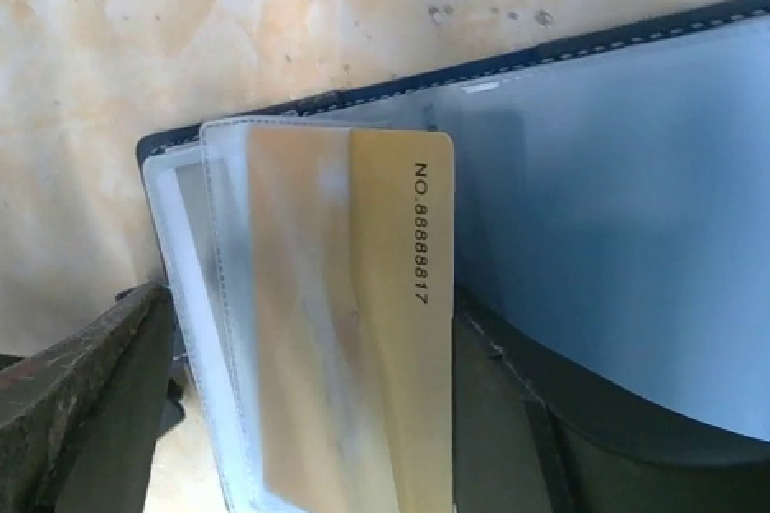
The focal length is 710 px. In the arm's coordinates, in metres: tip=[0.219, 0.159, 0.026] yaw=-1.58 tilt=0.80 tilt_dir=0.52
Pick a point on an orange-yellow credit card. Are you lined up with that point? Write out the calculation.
Orange-yellow credit card: at (351, 342)
Where the gripper would land if lowered straight down: (304, 294)
Error right in the image ≈ 0.015 m
Error up in the image ≈ -0.006 m
Image right, in the arm's axes = (cos(yaw), sin(yaw)) = (cos(-1.58), sin(-1.58)) = (-0.009, -1.000)
Image up, in the arm's axes = (-sin(yaw), cos(yaw)) = (1.000, -0.009)
Move = error right * image right + error up * image up = 0.015 * (-0.009, -1.000) + (-0.006) * (1.000, -0.009) = (-0.006, -0.015) m
Target = tip + move = (0.219, 0.159) + (-0.006, -0.015) = (0.213, 0.144) m
Distance to move = sqrt((-0.006)^2 + (-0.015)^2) = 0.016 m
Lined up (within 0.02 m)? 0.016 < 0.02, so yes
